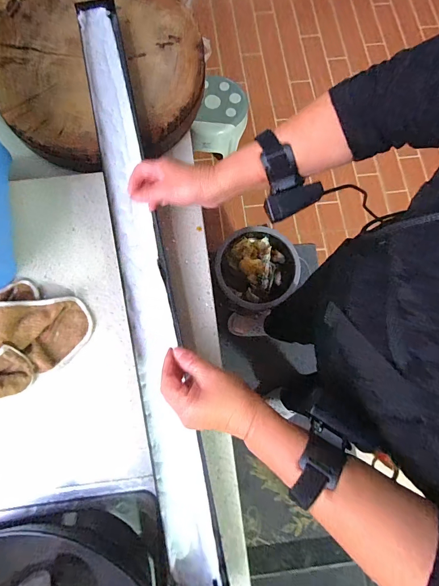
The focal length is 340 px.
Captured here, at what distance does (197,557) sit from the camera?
1.619ft

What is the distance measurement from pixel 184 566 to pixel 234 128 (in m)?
1.164

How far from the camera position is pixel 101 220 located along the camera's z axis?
52.4 cm

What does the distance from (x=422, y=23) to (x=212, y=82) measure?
1.265m

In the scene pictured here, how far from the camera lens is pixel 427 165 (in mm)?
337

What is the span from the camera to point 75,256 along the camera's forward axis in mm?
520

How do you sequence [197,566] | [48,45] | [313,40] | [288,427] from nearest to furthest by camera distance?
[288,427] < [197,566] < [48,45] < [313,40]

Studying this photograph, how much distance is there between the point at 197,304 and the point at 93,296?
6.28 inches

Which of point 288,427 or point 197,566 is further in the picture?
point 197,566

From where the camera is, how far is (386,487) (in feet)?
1.173

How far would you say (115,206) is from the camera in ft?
1.708

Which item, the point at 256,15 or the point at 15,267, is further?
the point at 256,15

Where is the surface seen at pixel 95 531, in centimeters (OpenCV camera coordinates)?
(-17.4, 31.7, 50.4)

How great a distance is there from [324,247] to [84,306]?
1097mm

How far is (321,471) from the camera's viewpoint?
0.356 m

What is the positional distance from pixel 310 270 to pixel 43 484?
112.8 centimetres

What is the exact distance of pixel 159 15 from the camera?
561mm

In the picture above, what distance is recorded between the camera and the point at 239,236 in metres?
1.093

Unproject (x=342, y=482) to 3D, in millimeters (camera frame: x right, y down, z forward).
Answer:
(110, 168, 352)

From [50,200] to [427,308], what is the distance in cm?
52.7

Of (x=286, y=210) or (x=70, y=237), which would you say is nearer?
(x=286, y=210)

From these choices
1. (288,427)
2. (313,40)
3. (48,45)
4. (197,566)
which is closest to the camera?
(288,427)

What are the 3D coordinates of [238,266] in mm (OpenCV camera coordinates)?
(55, -96, 1096)
